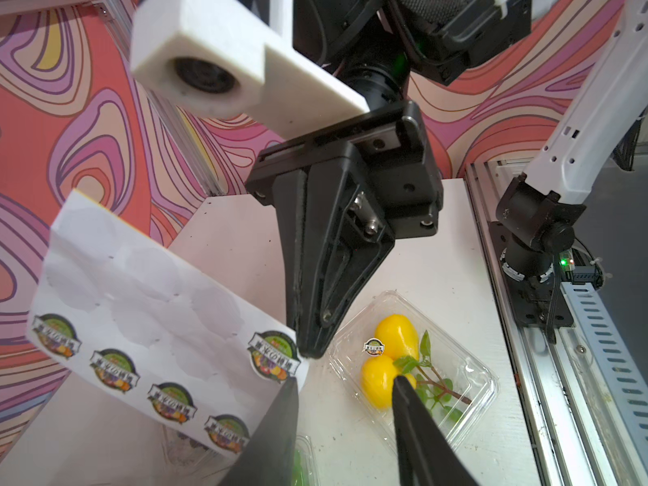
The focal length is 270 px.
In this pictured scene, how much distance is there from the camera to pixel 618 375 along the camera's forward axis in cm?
29.7

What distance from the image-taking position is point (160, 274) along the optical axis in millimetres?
101

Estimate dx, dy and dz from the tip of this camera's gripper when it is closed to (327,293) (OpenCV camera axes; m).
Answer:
(-0.006, -0.026, 0.034)

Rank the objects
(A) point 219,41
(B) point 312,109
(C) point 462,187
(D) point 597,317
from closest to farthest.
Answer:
(A) point 219,41, (B) point 312,109, (D) point 597,317, (C) point 462,187

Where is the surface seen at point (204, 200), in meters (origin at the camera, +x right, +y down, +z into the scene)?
(-0.345, -0.117, 0.827)

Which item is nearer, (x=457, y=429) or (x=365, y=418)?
(x=457, y=429)

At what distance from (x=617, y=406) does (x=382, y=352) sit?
264 mm

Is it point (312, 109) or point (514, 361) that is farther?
point (514, 361)

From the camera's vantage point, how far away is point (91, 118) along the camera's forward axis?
593 mm

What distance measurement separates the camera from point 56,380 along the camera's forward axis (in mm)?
528

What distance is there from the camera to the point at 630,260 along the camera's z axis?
15.03 inches

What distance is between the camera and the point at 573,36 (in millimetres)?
442

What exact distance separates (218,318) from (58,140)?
2.162 ft

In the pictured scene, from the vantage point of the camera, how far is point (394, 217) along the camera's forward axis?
0.154m

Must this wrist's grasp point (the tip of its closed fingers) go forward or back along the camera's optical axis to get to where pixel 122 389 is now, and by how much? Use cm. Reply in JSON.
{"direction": "forward", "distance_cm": 1.9}

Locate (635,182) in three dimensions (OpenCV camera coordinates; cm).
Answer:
(59.9, -10.9, 47.2)

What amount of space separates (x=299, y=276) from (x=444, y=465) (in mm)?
82

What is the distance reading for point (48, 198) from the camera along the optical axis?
52.8 centimetres

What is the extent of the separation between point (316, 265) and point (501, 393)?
341 mm

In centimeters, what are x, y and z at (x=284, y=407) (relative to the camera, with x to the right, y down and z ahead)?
(-1.1, 4.4, 8.0)

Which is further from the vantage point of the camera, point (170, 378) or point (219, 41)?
point (170, 378)

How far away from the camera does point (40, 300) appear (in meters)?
0.119

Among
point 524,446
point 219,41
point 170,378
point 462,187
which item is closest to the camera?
point 219,41

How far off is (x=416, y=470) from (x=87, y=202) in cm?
12.3

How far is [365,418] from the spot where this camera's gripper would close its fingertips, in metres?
0.296

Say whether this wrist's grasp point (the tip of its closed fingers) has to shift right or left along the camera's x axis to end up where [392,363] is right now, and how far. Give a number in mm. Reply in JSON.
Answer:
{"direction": "right", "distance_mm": 76}

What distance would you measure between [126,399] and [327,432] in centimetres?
29.3
